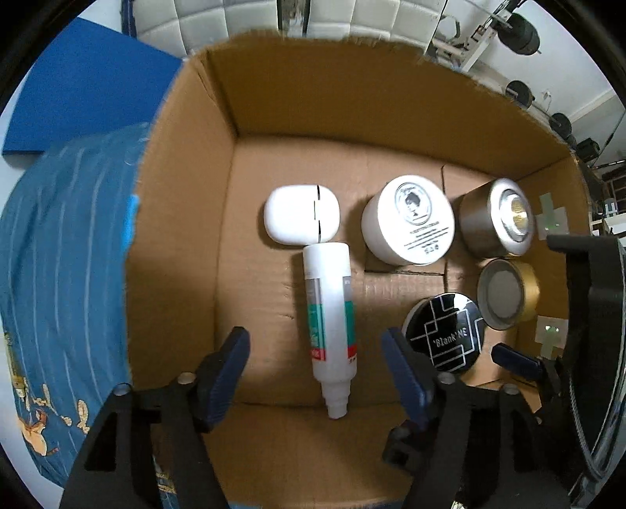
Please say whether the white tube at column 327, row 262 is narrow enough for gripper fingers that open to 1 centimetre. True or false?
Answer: false
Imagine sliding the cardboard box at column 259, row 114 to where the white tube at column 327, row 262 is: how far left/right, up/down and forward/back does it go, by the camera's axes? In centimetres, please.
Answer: right by 5.1, down by 11.6 and back by 0.1
